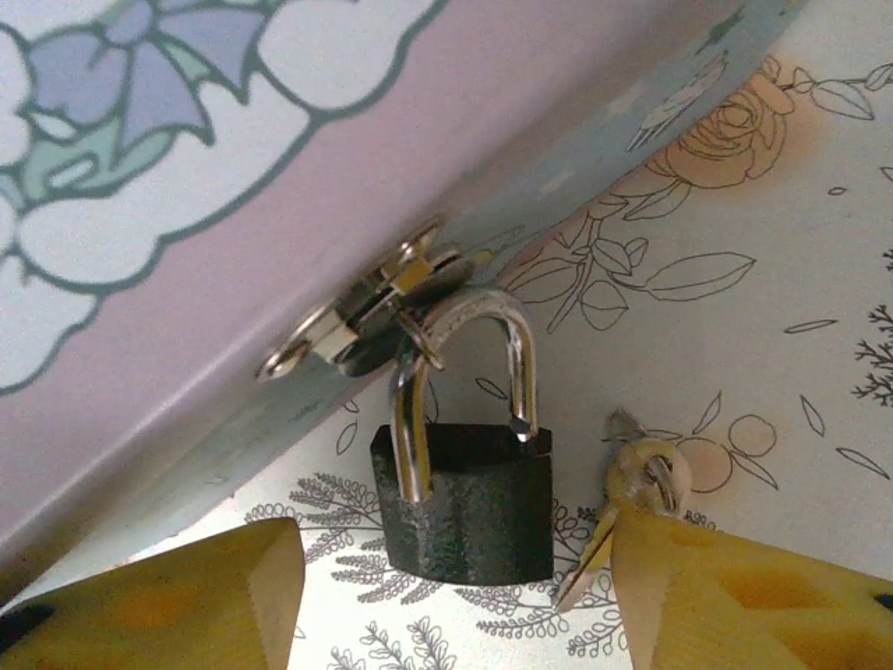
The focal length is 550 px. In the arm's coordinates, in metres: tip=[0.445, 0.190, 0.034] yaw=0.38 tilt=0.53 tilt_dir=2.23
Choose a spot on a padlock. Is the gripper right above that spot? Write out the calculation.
Padlock: at (465, 503)
Going straight down, the gripper lands at: (458, 539)
Error right in the image ≈ 0.002 m
Error up in the image ≈ 0.007 m
Image right, in the arm's axes = (cos(yaw), sin(yaw)) = (cos(0.38), sin(0.38)) = (0.929, 0.371)
Image up, in the arm's axes = (-sin(yaw), cos(yaw)) = (-0.371, 0.929)
Move = error right × image right + error up × image up = 0.002 × (0.929, 0.371) + 0.007 × (-0.371, 0.929) = (-0.001, 0.007) m
Target = tip + move = (0.445, 0.190) + (-0.001, 0.007) = (0.444, 0.197) m
Length of the move = √((-0.001)² + 0.007²) = 0.007 m
Lined up (within 0.02 m)? 0.007 < 0.02, so yes
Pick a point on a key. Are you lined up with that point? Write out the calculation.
Key: at (638, 480)
Going straight down, the gripper lands at: (458, 539)
Error right in the image ≈ 0.032 m
Error up in the image ≈ 0.009 m
Image right, in the arm's axes = (cos(yaw), sin(yaw)) = (cos(0.38), sin(0.38)) = (0.929, 0.371)
Image up, in the arm's axes = (-sin(yaw), cos(yaw)) = (-0.371, 0.929)
Move = error right × image right + error up × image up = 0.032 × (0.929, 0.371) + 0.009 × (-0.371, 0.929) = (0.026, 0.020) m
Target = tip + move = (0.445, 0.190) + (0.026, 0.020) = (0.471, 0.210) m
Length of the move = √(0.026² + 0.020²) = 0.033 m
Lined up (within 0.02 m)? 0.033 ≥ 0.02, so no
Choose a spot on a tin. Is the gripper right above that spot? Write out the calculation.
Tin: at (211, 211)
Going straight down, the gripper lands at: (458, 539)
Error right in the image ≈ -0.011 m
Error up in the image ≈ 0.042 m
Image right, in the arm's axes = (cos(yaw), sin(yaw)) = (cos(0.38), sin(0.38)) = (0.929, 0.371)
Image up, in the arm's axes = (-sin(yaw), cos(yaw)) = (-0.371, 0.929)
Move = error right × image right + error up × image up = -0.011 × (0.929, 0.371) + 0.042 × (-0.371, 0.929) = (-0.026, 0.035) m
Target = tip + move = (0.445, 0.190) + (-0.026, 0.035) = (0.419, 0.225) m
Length of the move = √((-0.026)² + 0.035²) = 0.044 m
Lined up (within 0.02 m)? 0.044 ≥ 0.02, so no
